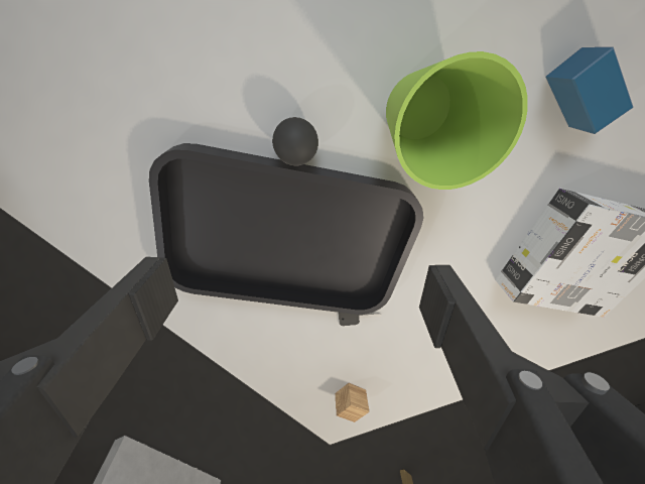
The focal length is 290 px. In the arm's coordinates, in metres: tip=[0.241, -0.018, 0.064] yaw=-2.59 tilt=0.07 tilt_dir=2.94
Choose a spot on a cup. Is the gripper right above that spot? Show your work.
Cup: at (457, 119)
Going straight down, the gripper lands at: (305, 162)
Gap right in the picture ~ 0.129 m
Gap up in the picture ~ 0.034 m
Picture right, in the arm's axes = (cos(yaw), sin(yaw)) = (cos(-2.59), sin(-2.59)) = (-0.852, -0.524)
Picture up, in the arm's axes = (-sin(yaw), cos(yaw)) = (0.524, -0.852)
Move = gap right * picture right + gap up * picture up = 0.129 * (-0.852, -0.524) + 0.034 * (0.524, -0.852) = (-0.092, -0.097) m
Target = tip + move = (0.241, -0.018) + (-0.092, -0.097) = (0.149, -0.115) m
Length of the move = sqrt((-0.092)**2 + (-0.097)**2) = 0.134 m
Lined up (within 0.02 m)? 0.134 >= 0.02, so no
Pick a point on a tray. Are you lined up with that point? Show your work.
Tray: at (280, 230)
Going straight down, the gripper lands at: (305, 162)
Gap right in the picture ~ -0.029 m
Gap up in the picture ~ -0.085 m
Picture right, in the arm's axes = (cos(yaw), sin(yaw)) = (cos(-2.59), sin(-2.59)) = (-0.852, -0.524)
Picture up, in the arm's axes = (-sin(yaw), cos(yaw)) = (0.524, -0.852)
Move = gap right * picture right + gap up * picture up = -0.029 * (-0.852, -0.524) + (-0.085) * (0.524, -0.852) = (-0.020, 0.088) m
Target = tip + move = (0.241, -0.018) + (-0.020, 0.088) = (0.221, 0.070) m
Length of the move = sqrt((-0.020)**2 + 0.088**2) = 0.090 m
Lined up (within 0.02 m)? 0.090 >= 0.02, so no
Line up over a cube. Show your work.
Cube: at (351, 402)
Going straight down, the gripper lands at: (305, 162)
Gap right in the picture ~ 0.066 m
Gap up in the picture ~ -0.374 m
Picture right, in the arm's axes = (cos(yaw), sin(yaw)) = (cos(-2.59), sin(-2.59)) = (-0.852, -0.524)
Picture up, in the arm's axes = (-sin(yaw), cos(yaw)) = (0.524, -0.852)
Move = gap right * picture right + gap up * picture up = 0.066 * (-0.852, -0.524) + (-0.374) * (0.524, -0.852) = (-0.252, 0.284) m
Target = tip + move = (0.241, -0.018) + (-0.252, 0.284) = (-0.011, 0.266) m
Length of the move = sqrt((-0.252)**2 + 0.284**2) = 0.380 m
Already lined up (within 0.02 m)? 0.380 >= 0.02, so no
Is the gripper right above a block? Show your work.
Block: at (591, 89)
Going straight down, the gripper lands at: (305, 162)
Gap right in the picture ~ 0.222 m
Gap up in the picture ~ 0.059 m
Picture right, in the arm's axes = (cos(yaw), sin(yaw)) = (cos(-2.59), sin(-2.59)) = (-0.852, -0.524)
Picture up, in the arm's axes = (-sin(yaw), cos(yaw)) = (0.524, -0.852)
Move = gap right * picture right + gap up * picture up = 0.222 * (-0.852, -0.524) + 0.059 * (0.524, -0.852) = (-0.158, -0.167) m
Target = tip + move = (0.241, -0.018) + (-0.158, -0.167) = (0.083, -0.185) m
Length of the move = sqrt((-0.158)**2 + (-0.167)**2) = 0.230 m
Lined up (within 0.02 m)? 0.230 >= 0.02, so no
